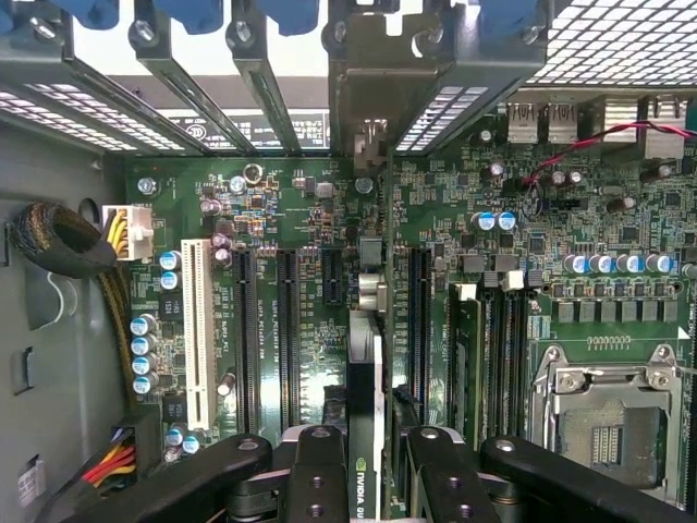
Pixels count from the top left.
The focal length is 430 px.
Prompt: Is the motherboard at (316, 219) at less than 400 mm from the camera?
Response: yep

Prompt: Distance from the CPU socket at (604, 420) to the motherboard at (316, 219)?
Response: 173 mm

Prompt: What's the depth to the surface at (176, 277)?
Response: 194 mm

Prompt: what depth is the CPU socket at (604, 420) at
Response: 210 mm

Prompt: How much distance lies between the surface at (294, 184) and the surface at (176, 277), point to point?
Response: 68 mm

Prompt: Would the surface at (145, 159) be more than 300 mm from the camera in this shot?
Response: nope

